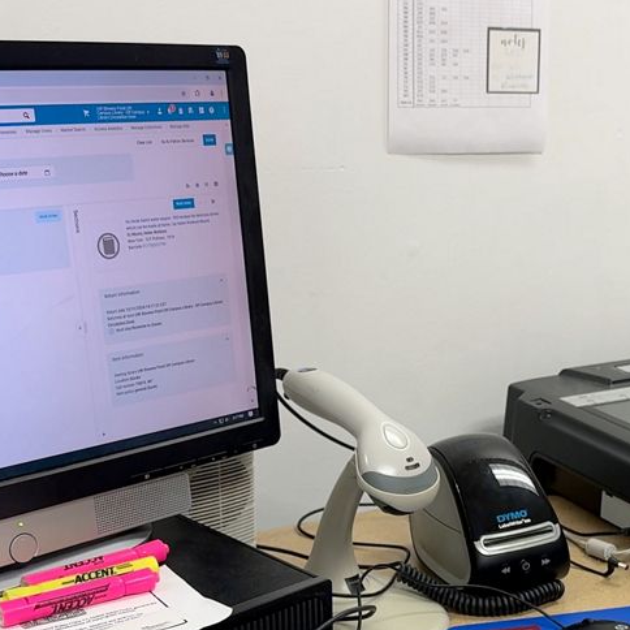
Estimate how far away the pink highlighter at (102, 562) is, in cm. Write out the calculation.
Edges: (23, 576), (169, 549)
Real size ≈ 12.1 cm
Size in the image = √((169 - 23)² + (576 - 549)²) = 148 px
Focal length ≈ 1240 px
Depth = focal length · real size / size in the image = 1240 · 12.1 / 148 = 101.4 cm
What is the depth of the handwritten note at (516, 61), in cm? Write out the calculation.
Edges: (513, 28), (513, 94)
Real size ≈ 7.8 cm
Size in the image = 94 - 28 = 66 px
Depth = focal length · real size / size in the image = 1240 · 7.8 / 66 = 146.5 cm
